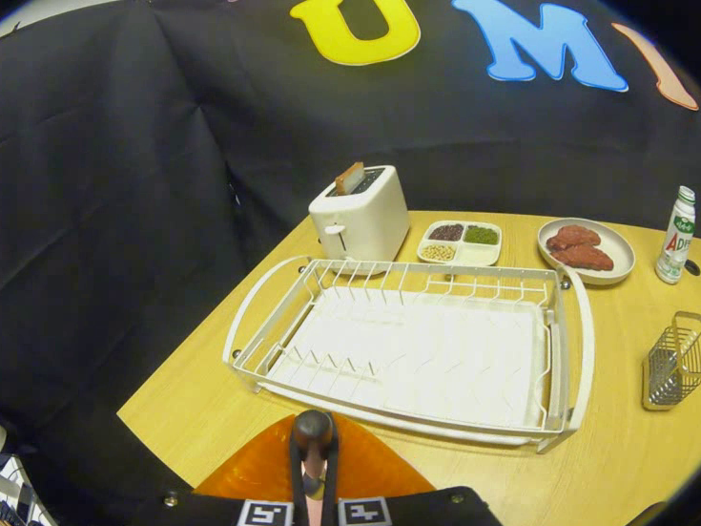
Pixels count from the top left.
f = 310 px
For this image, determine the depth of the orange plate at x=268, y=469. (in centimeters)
8.4 cm
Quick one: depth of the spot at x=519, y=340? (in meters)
0.364 m
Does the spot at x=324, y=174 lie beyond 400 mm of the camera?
yes
